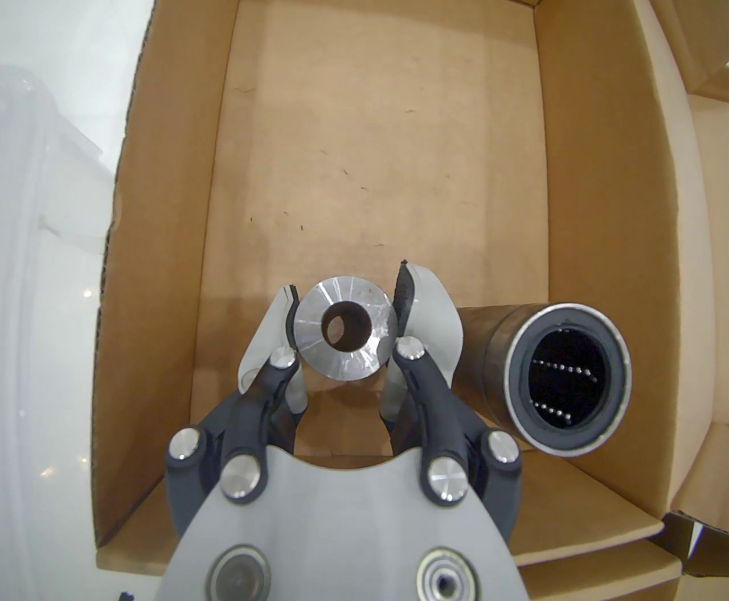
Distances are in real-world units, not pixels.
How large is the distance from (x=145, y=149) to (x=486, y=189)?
0.170m

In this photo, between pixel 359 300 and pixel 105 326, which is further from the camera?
pixel 359 300

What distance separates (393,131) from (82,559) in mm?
304

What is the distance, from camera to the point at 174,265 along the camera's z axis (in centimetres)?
11.6

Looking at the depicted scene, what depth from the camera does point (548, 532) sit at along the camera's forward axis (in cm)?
9.3

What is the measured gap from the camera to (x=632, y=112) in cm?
11.8

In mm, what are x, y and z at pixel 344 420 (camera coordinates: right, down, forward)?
(-4, 70, 146)

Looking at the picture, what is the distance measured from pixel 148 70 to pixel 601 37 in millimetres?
224

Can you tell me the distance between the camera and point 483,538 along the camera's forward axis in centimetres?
4.8

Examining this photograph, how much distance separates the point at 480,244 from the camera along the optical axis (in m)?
0.160

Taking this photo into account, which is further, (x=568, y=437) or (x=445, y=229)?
(x=445, y=229)

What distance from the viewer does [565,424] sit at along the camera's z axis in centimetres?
8.9

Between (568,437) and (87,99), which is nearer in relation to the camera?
(568,437)

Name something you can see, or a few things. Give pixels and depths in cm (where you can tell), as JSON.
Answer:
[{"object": "short steel bushing", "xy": [344, 334]}, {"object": "longer linear bearing", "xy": [547, 377], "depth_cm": 9.8}]

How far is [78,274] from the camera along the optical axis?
0.461ft

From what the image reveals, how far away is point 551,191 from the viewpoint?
0.164 m

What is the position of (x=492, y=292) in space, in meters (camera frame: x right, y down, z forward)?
(0.083, 0.000, 0.159)

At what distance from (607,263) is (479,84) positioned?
13.3cm
